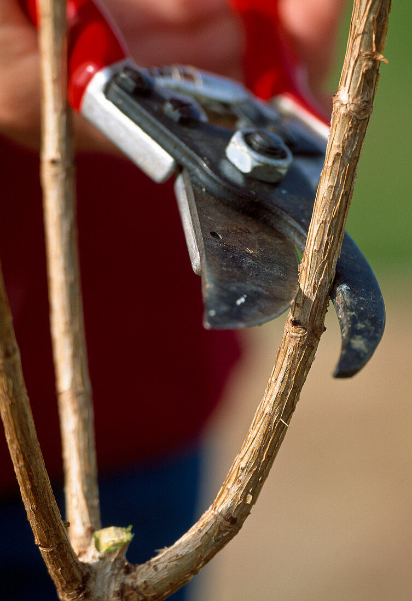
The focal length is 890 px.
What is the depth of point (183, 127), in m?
0.22
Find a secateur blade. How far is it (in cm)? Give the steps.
Location: (238, 194)
Endpoints: (119, 66), (373, 350)
Size in the image = √((373 - 119)² + (350 - 66)²) = 381 px
Real size ≈ 8.8 cm
Distance from the camera = focal length · real size / size in the image = 890 · 8.8 / 381 = 20.6 cm
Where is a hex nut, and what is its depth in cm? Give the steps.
Location: (256, 159)
Endpoints: (227, 145), (285, 172)
Size in the image = √((285 - 227)² + (172 - 145)²) = 64 px
Real size ≈ 1.5 cm
Distance from the camera = focal length · real size / size in the image = 890 · 1.5 / 64 = 20.9 cm
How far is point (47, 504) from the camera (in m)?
0.17
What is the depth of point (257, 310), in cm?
16.3
